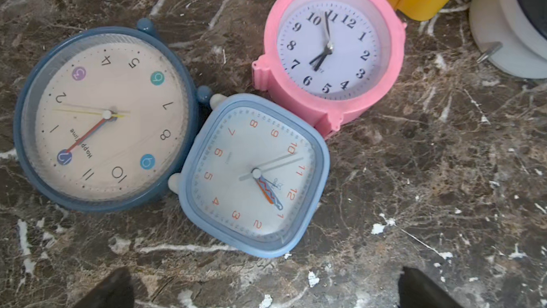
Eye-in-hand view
If this photo were rotated 180 degrees, which would then sit nearer the top edge, the dark blue round clock at pixel (104, 120) or the light blue square clock at pixel (253, 176)? The light blue square clock.
To make the dark blue round clock at pixel (104, 120)'s bounding box enclose the light blue square clock at pixel (253, 176) as well, do you extend it on the left or right side? Right.
From the viewpoint of someone facing the lens, which side is the light blue square clock at pixel (253, 176) on when compared to the dark blue round clock at pixel (104, 120), right or left? Left.
